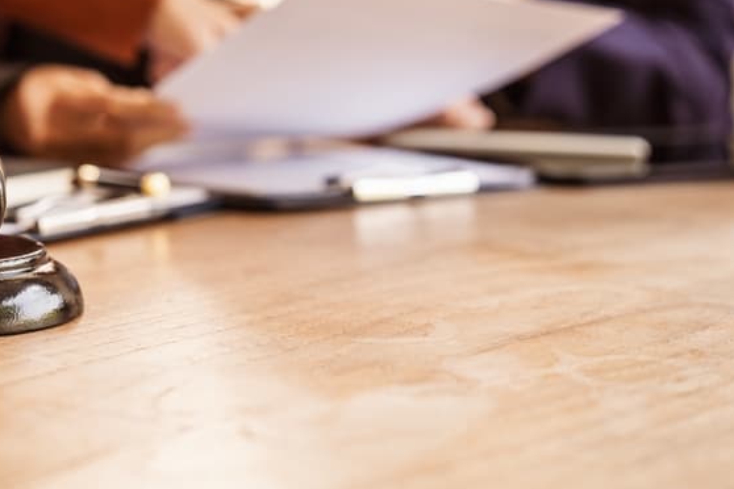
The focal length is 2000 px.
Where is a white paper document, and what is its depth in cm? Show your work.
Location: (370, 53)
Edge pixels: (161, 92), (618, 13)
Apparent span = √((618 − 161)² + (92 − 13)²) = 464 px
Physical span ≈ 26.7 cm
Distance = focal length × physical span / apparent span = 2000 × 26.7 / 464 = 115.1 cm
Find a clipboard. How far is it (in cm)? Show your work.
Location: (329, 174)
Edge pixels: (136, 166), (534, 178)
Apparent span = √((534 − 136)² + (178 − 166)²) = 398 px
Physical span ≈ 23.1 cm
Distance = focal length × physical span / apparent span = 2000 × 23.1 / 398 = 116.1 cm
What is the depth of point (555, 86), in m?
1.605
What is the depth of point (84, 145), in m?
1.235
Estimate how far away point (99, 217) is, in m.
0.992
